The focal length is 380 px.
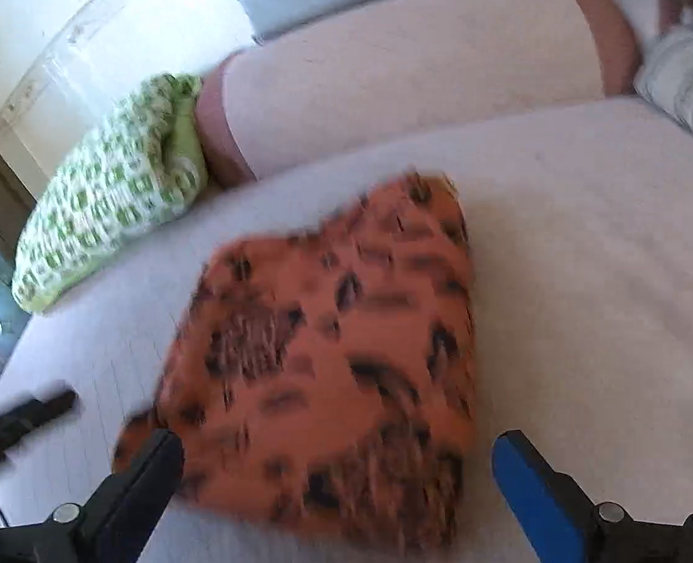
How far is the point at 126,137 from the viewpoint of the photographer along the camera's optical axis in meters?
0.563

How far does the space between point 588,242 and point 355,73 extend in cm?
43.4

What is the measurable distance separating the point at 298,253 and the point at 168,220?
40.3 centimetres

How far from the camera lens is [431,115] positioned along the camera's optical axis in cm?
53.7

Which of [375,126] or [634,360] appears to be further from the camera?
[375,126]

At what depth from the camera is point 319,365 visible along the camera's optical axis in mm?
223

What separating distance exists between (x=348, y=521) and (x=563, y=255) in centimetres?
25.0

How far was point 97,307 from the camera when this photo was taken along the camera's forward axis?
522 millimetres

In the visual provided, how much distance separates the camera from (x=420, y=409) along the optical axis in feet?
0.599

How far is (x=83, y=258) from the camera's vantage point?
0.584m

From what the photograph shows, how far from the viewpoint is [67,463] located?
0.970ft

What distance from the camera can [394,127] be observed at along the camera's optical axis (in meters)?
0.560

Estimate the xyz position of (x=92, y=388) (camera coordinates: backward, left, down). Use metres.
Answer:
(-0.374, 0.311, 0.123)

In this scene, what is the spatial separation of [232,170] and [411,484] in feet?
2.055

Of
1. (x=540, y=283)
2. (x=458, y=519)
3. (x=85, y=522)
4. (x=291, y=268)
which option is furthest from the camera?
(x=291, y=268)

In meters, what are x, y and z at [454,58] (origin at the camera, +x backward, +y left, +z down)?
(-0.491, -0.165, -0.343)

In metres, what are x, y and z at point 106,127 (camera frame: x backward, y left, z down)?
(-0.600, 0.469, -0.320)

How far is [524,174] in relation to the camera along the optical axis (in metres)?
0.365

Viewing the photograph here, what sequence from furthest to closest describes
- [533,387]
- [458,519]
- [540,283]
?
[540,283] → [533,387] → [458,519]

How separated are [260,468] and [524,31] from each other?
0.652 meters

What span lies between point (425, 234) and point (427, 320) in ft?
0.261

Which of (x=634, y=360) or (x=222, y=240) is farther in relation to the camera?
(x=222, y=240)
